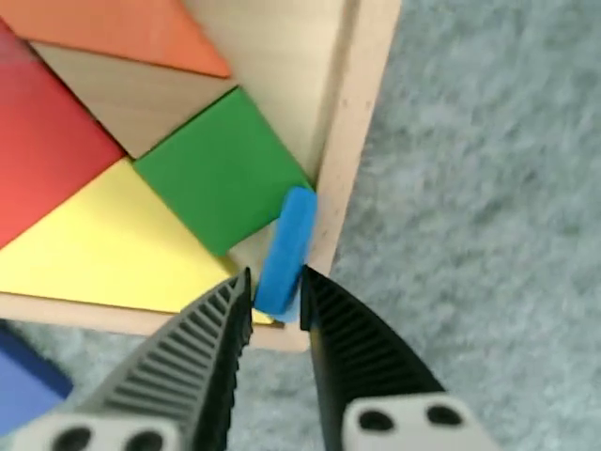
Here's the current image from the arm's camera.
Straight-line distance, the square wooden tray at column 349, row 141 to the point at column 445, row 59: 3.4 cm.
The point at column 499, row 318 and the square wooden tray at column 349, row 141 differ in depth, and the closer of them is the square wooden tray at column 349, row 141.
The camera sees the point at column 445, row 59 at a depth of 11.8 cm.
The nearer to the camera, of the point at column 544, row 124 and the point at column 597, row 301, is the point at column 544, row 124.
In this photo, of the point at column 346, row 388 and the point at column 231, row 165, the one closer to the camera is the point at column 346, row 388.
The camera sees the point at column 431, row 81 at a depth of 12.0 cm.
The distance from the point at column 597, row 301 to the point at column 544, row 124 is 7.5 cm.
